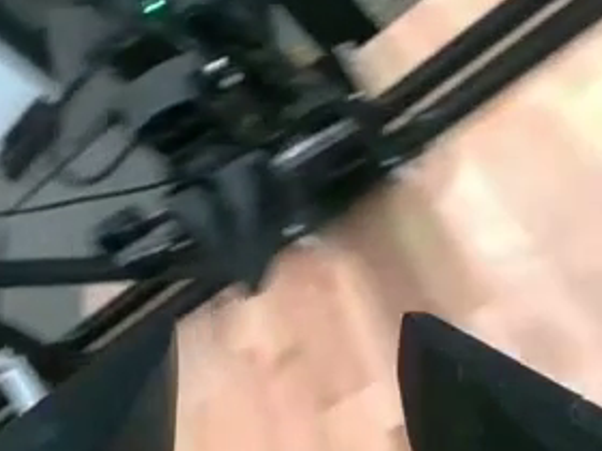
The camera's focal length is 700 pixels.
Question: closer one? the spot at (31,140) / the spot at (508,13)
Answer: spot at (508,13)

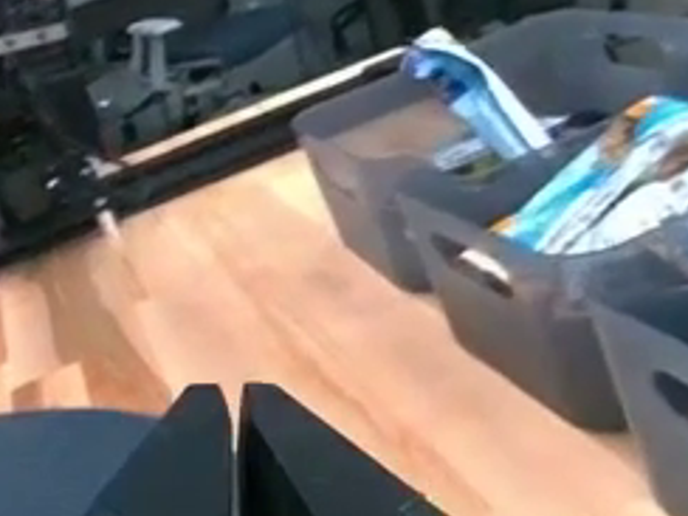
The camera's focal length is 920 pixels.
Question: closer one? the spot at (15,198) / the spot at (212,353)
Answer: spot at (212,353)

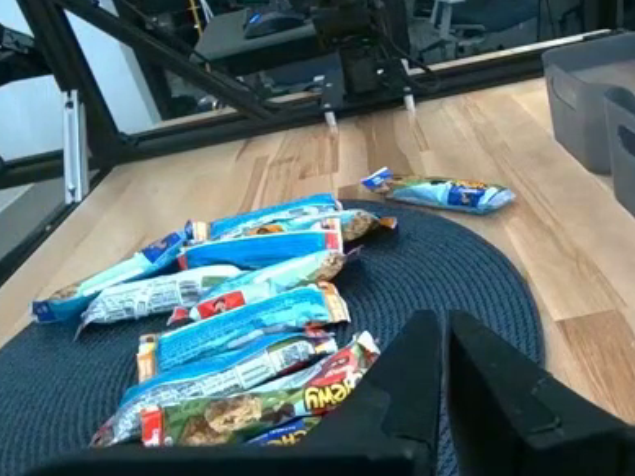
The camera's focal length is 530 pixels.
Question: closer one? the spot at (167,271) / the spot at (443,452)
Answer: spot at (443,452)

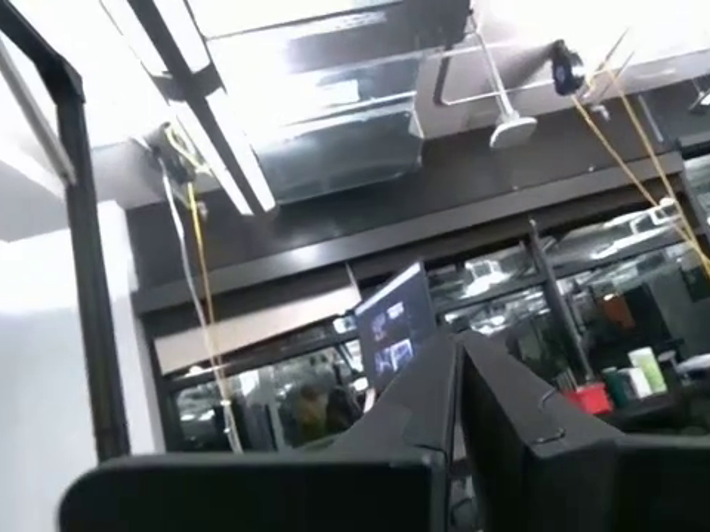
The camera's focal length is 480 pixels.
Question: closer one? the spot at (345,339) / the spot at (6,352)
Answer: spot at (6,352)

